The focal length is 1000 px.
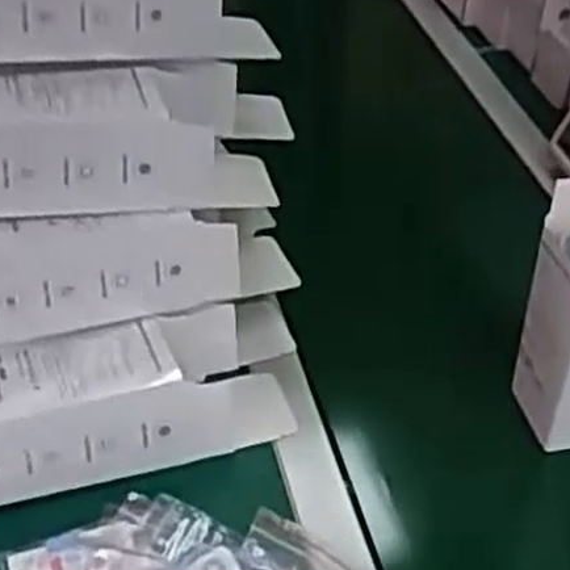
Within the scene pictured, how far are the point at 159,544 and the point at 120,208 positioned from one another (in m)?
0.233

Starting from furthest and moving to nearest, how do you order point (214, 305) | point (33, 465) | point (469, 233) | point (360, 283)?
1. point (360, 283)
2. point (469, 233)
3. point (214, 305)
4. point (33, 465)

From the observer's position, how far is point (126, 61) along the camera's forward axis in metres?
0.742

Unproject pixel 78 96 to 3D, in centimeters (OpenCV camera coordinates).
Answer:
(-14.5, -13.2, 71.7)

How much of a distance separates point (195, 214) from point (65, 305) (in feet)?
0.367

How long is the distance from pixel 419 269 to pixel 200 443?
0.575 m

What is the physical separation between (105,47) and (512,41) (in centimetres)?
68.4

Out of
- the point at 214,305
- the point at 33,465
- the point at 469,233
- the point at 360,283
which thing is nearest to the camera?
the point at 33,465

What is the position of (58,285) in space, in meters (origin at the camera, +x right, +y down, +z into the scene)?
(-0.157, 0.001, 0.709)

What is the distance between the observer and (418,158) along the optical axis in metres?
1.301

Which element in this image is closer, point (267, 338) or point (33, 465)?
point (33, 465)

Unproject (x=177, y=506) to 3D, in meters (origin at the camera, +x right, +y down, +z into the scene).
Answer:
(-0.069, 0.144, 0.652)

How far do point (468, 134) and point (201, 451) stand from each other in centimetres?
64.3

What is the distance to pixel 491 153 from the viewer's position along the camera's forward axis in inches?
47.16

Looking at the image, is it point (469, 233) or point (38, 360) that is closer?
point (38, 360)

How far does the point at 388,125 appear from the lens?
126.9 centimetres

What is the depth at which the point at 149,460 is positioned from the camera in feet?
2.314

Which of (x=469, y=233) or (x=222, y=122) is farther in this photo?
(x=469, y=233)

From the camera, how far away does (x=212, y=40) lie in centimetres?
76.4

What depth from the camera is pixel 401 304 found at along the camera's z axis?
4.157 feet

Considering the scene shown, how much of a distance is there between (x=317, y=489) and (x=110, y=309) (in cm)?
23.8

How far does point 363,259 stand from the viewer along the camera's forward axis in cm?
123.6

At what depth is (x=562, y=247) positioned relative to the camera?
69.5 centimetres
